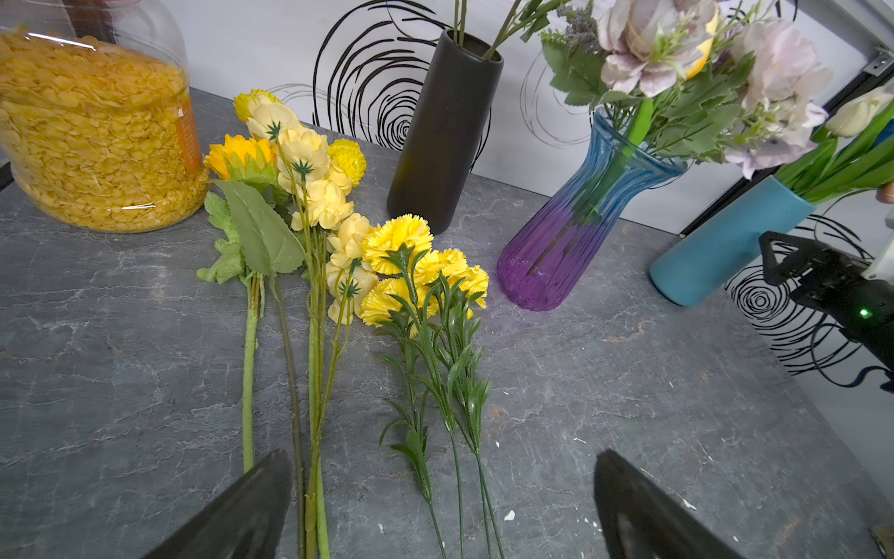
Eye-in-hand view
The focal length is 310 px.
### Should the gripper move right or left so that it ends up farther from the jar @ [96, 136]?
right

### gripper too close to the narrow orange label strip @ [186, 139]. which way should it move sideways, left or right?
right

